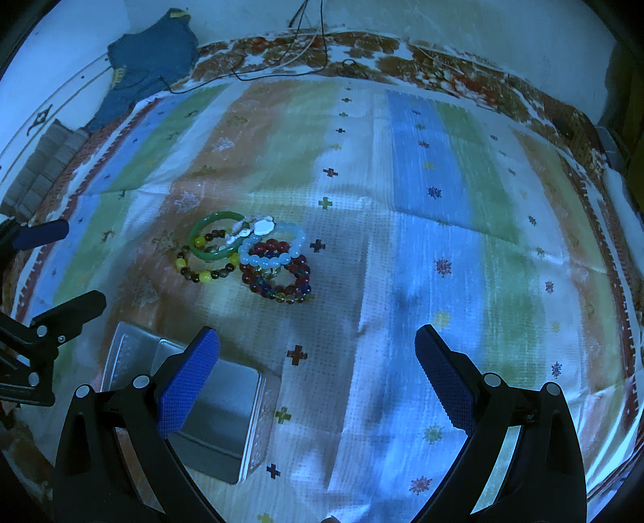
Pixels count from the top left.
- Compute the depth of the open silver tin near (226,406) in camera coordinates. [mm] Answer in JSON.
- {"estimate_mm": 184}
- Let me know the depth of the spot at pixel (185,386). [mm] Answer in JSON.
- {"estimate_mm": 73}
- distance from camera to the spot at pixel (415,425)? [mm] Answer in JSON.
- {"estimate_mm": 176}
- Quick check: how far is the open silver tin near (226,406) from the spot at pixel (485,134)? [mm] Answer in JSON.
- {"estimate_mm": 626}
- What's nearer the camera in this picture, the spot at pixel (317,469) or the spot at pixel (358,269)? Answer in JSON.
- {"estimate": "spot at pixel (317,469)"}
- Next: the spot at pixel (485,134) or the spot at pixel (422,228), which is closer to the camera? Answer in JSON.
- {"estimate": "spot at pixel (422,228)"}
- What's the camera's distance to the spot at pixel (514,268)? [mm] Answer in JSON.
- {"estimate_mm": 249}
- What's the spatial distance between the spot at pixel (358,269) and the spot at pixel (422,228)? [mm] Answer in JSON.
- {"estimate_mm": 92}
